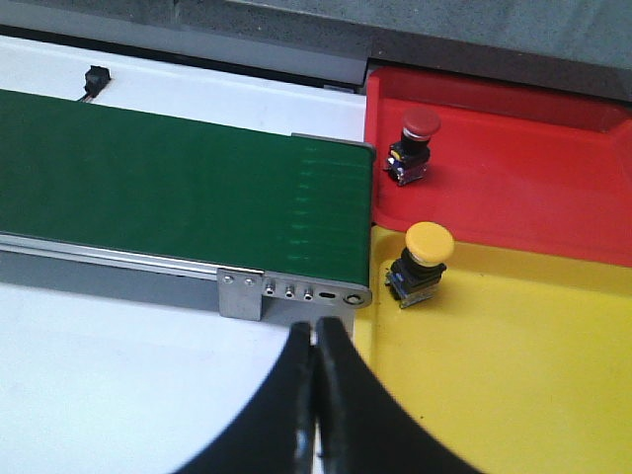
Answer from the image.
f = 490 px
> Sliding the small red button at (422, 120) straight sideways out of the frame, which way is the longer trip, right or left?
left
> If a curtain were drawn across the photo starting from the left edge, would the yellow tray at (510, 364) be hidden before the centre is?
no
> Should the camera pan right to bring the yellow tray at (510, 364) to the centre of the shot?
yes
